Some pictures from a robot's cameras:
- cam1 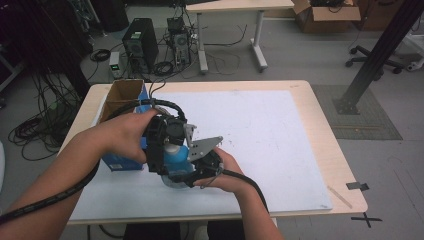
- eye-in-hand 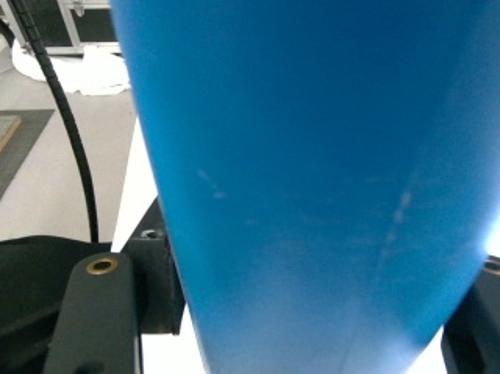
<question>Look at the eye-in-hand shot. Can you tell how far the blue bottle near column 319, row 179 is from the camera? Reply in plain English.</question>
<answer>4.1 centimetres from the camera.</answer>
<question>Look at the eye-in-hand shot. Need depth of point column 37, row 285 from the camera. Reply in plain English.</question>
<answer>About 31.9 centimetres.</answer>
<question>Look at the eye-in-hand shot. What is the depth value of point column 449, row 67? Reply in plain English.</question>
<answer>Maybe 3.3 centimetres.</answer>
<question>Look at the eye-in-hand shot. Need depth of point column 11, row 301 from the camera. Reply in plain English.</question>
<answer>Depth: 30.5 centimetres.</answer>
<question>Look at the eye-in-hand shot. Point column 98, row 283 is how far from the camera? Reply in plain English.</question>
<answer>Somewhere near 6.8 centimetres.</answer>
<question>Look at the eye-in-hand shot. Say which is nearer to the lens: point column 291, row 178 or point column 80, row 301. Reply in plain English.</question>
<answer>Point column 291, row 178.</answer>
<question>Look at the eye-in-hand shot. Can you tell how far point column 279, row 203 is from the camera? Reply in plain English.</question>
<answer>Point column 279, row 203 sits about 4.4 centimetres away.</answer>
